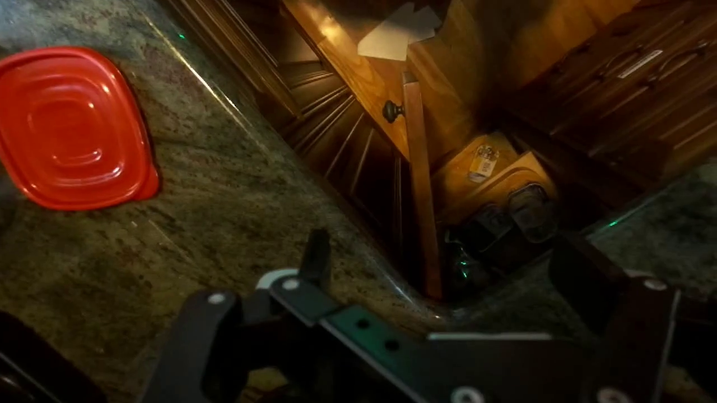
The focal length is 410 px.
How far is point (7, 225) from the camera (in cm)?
46.1
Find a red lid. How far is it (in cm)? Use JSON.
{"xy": [73, 129], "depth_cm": 39.5}
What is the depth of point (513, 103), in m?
1.14
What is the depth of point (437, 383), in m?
0.07
